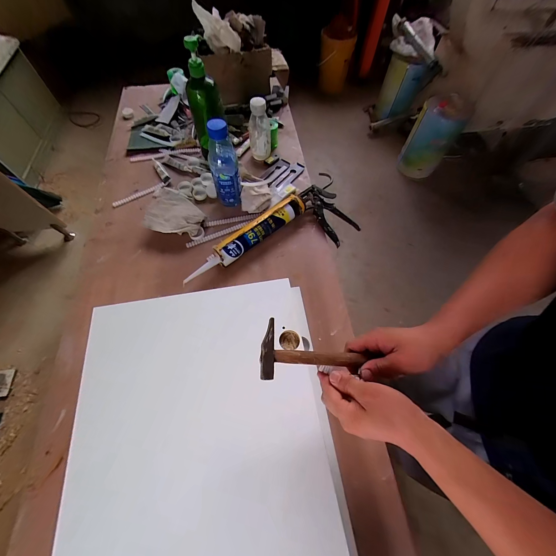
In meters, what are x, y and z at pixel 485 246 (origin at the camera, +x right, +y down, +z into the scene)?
(1.382, -0.213, 1.640)

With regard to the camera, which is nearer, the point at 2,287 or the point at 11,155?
the point at 2,287

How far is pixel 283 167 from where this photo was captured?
2.370 ft

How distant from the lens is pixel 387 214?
5.792ft

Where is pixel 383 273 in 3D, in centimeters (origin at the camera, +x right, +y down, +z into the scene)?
(63.5, -2.7, 147.5)

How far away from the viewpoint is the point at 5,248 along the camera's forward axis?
4.381ft

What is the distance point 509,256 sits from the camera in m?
0.304

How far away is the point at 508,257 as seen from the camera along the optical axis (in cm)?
30.4

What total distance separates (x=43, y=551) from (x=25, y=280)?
56.94 inches

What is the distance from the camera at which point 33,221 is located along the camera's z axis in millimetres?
1277

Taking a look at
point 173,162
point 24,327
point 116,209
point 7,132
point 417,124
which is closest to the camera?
point 116,209

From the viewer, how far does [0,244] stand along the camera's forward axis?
1329mm

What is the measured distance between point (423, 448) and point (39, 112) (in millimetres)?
2495

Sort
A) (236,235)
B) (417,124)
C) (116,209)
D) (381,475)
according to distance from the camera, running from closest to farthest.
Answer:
1. (381,475)
2. (236,235)
3. (116,209)
4. (417,124)

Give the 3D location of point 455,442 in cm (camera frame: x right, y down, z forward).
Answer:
(18.7, 17.3, 25.9)

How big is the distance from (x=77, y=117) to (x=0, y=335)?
1641 mm

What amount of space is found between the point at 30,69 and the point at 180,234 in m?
2.047

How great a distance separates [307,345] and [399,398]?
0.662 ft

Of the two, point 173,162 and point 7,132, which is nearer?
point 173,162

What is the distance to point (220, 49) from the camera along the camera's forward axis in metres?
0.739

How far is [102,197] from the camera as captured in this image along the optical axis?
0.642 m

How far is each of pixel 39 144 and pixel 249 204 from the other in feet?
6.363

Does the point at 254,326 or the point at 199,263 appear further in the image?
the point at 199,263
